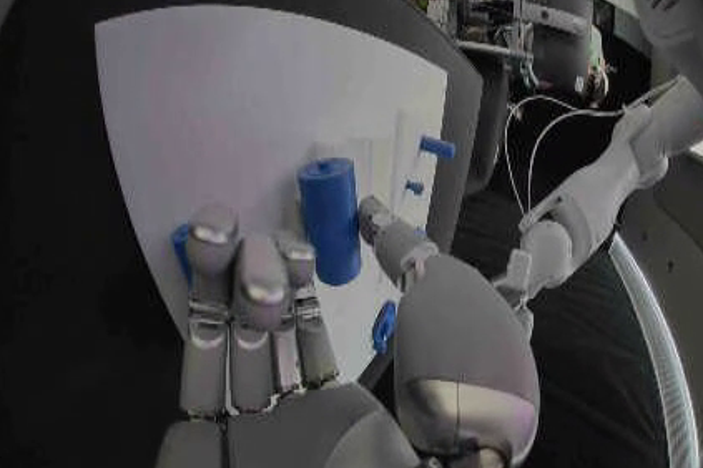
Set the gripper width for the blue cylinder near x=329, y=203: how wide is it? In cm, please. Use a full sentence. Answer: Width-wise, the blue cylinder near x=329, y=203 comes in at 3.2 centimeters.
